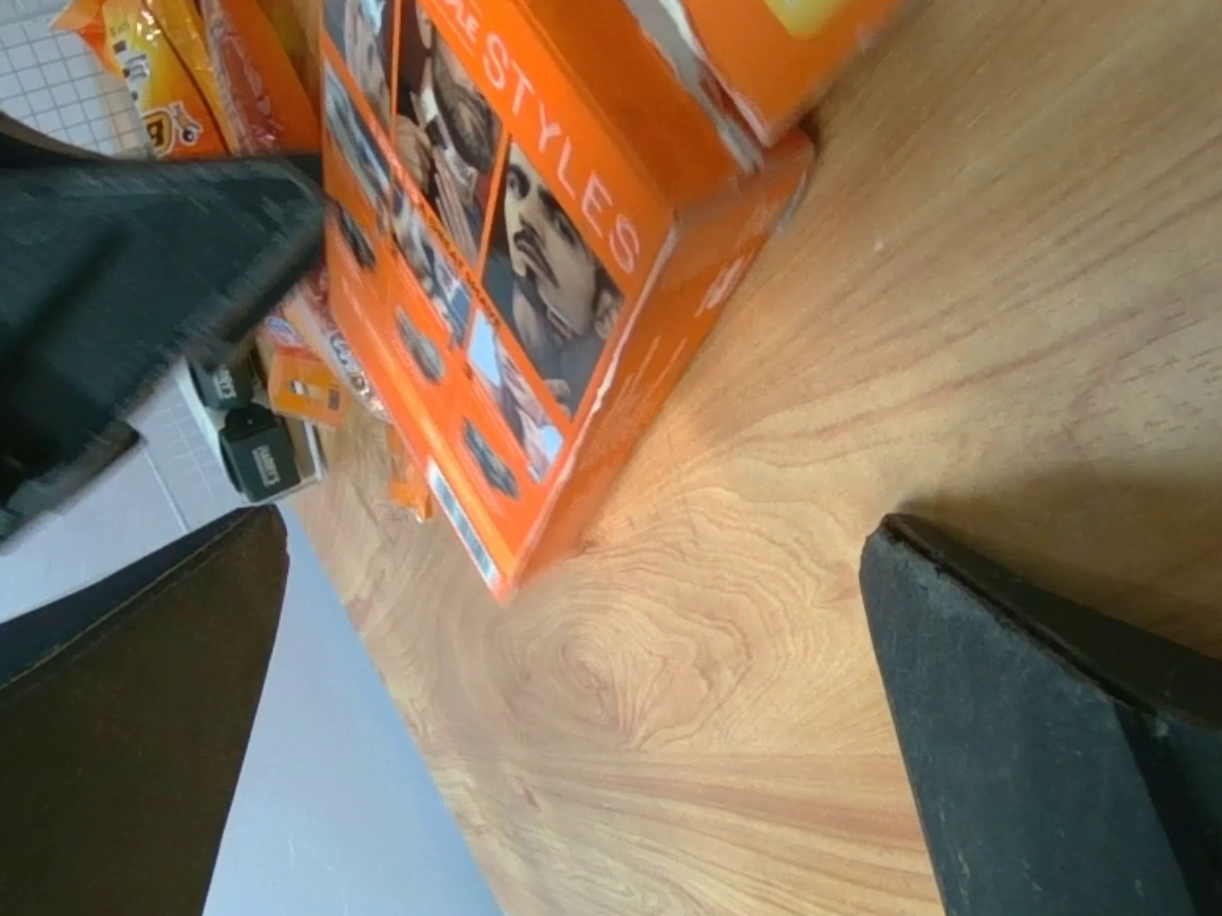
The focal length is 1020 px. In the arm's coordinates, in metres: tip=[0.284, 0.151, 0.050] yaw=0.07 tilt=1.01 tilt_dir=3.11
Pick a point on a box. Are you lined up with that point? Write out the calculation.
Box: at (529, 208)
Spot straight below the gripper: (781, 427)
Error right in the picture ≈ -0.031 m
Error up in the picture ≈ 0.034 m
Picture right, in the arm's axes = (cos(yaw), sin(yaw)) = (cos(0.07), sin(0.07)) = (0.998, 0.070)
Picture up, in the arm's axes = (-sin(yaw), cos(yaw)) = (-0.070, 0.998)
Move = error right * picture right + error up * picture up = -0.031 * (0.998, 0.070) + 0.034 * (-0.070, 0.998) = (-0.033, 0.032) m
Goal = tip + move = (0.284, 0.151) + (-0.033, 0.032) = (0.251, 0.183) m
Distance to move = sqrt((-0.033)^2 + 0.032^2) = 0.046 m
Lined up (within 0.02 m)? 0.046 >= 0.02, so no
